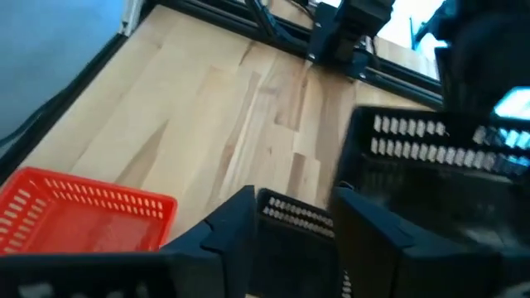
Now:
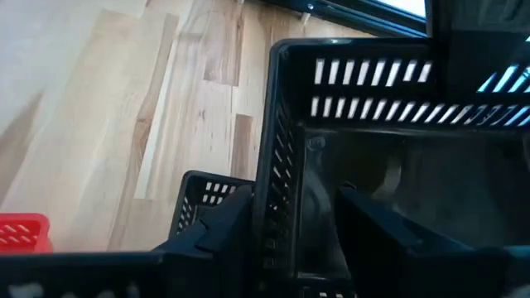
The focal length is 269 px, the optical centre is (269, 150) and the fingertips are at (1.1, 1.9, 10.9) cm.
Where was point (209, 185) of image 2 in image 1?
[273, 200]
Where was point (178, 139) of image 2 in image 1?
[250, 165]
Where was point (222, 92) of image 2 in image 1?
[286, 134]
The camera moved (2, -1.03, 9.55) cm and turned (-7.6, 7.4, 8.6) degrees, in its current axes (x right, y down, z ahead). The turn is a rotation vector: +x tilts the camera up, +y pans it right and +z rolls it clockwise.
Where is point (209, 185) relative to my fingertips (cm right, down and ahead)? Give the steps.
Match in image 1: (273, 200)
Lens distortion: small
Without the rotation = (273, 200) rotated by (7.6, -7.4, -8.6) degrees = (243, 165)
Parallax in x = 243 − 209 = 34 px
Pixels from centre = 243 − 269 = -26 px
Depth = (focal length × move right − pixels from centre × move ahead) ÷ parallax = (269 × 2 − (-26) × 9.55) ÷ 34 = (538 − (-248.3)) ÷ 34 = 786.3 ÷ 34 = 23.1 cm
Right of the camera = (x − centre x) × depth ÷ focal length = (209 − 269) × 23.1 ÷ 269 = -5.2 cm
Down from the camera = (y − centre y) × depth ÷ focal length = (185 − 150) × 23.1 ÷ 269 = 3.0 cm
From the fingertips = (right, down, depth) − fingertips = (-5.2, 3.0, 23.1) − (1.1, 1.9, 10.9) = (-6.3, 1.1, 12.2) cm
Between the fingers? no
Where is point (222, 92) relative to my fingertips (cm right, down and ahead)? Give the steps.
Match in image 1: (286, 134)
Lens distortion: small
Without the rotation = (286, 134) rotated by (7.6, -7.4, -8.6) degrees = (246, 98)
Parallax in x = 246 − 222 = 24 px
Pixels from centre = 246 − 269 = -23 px
Depth = (focal length × move right − pixels from centre × move ahead) ÷ parallax = (269 × 2 − (-23) × 9.55) ÷ 24 = (538 − (-219.65)) ÷ 24 = 757.65 ÷ 24 = 31.6 cm
Right of the camera = (x − centre x) × depth ÷ focal length = (222 − 269) × 31.6 ÷ 269 = -5.5 cm
Down from the camera = (y − centre y) × depth ÷ focal length = (92 − 150) × 31.6 ÷ 269 = -6.8 cm
From the fingertips = (right, down, depth) − fingertips = (-5.5, -6.8, 31.6) − (1.1, 1.9, 10.9) = (-6.6, -8.7, 20.7) cm
Between the fingers? no
